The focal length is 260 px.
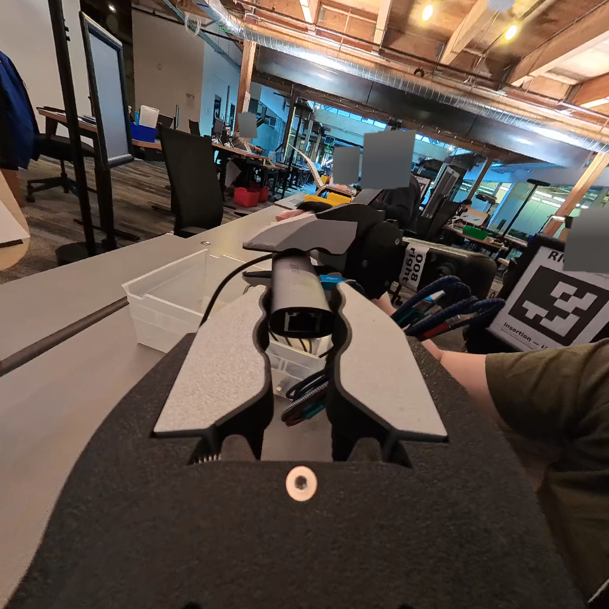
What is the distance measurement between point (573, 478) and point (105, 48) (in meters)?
1.266

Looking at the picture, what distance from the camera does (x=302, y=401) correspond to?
0.157m

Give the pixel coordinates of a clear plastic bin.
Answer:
(165,296)

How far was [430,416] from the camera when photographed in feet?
0.218

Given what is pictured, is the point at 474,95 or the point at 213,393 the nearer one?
the point at 213,393

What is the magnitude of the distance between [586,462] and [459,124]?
6519mm

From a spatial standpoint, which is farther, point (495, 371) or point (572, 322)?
point (572, 322)

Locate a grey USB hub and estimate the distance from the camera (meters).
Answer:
[298, 296], 0.117 meters

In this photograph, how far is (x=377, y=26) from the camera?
3.973m

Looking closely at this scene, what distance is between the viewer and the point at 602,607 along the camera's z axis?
0.230m

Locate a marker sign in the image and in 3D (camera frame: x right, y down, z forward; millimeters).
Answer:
(553,306), at (619, 5, 634)

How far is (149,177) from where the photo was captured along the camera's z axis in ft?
14.962

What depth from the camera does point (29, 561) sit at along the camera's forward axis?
189mm

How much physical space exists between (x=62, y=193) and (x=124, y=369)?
3.615 metres

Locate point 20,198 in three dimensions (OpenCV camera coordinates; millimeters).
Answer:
(-2435, -907, 2190)

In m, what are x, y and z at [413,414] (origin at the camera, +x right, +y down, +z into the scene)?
(0.028, 0.029, 0.067)

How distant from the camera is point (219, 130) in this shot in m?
4.420

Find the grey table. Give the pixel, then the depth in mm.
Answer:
[66, 395], 298 mm

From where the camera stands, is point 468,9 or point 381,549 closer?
point 381,549

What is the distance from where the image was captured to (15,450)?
24.2 centimetres

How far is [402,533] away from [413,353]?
0.052m
